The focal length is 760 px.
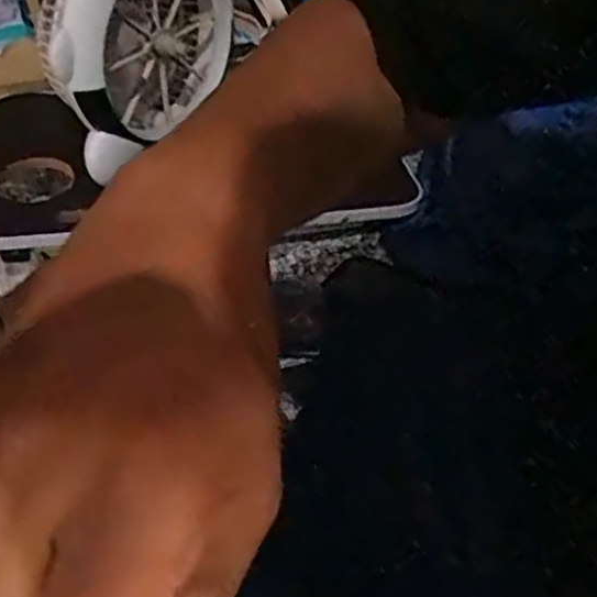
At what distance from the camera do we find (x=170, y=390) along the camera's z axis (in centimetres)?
15.4

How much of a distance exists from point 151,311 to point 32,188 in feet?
2.273

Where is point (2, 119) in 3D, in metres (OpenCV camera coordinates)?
(-0.339, -0.204, 0.831)

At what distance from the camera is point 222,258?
20.2cm

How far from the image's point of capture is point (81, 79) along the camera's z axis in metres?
0.651

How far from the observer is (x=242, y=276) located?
206 mm

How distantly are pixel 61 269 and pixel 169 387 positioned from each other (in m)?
0.062

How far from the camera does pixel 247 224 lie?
21.8 cm

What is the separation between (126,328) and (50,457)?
1.40 inches

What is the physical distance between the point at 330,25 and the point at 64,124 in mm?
580

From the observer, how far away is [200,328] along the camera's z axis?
0.174 meters

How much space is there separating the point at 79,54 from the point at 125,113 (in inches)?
3.56

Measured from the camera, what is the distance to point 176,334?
0.556 ft

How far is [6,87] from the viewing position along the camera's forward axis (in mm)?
873

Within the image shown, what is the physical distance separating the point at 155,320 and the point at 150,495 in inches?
1.71

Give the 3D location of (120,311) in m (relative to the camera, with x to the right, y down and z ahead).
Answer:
(-0.041, 0.003, 0.175)

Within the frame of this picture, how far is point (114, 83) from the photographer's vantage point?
0.699m

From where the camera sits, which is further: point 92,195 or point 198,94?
point 198,94

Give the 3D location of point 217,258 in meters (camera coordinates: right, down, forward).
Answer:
(-0.022, -0.011, 0.202)
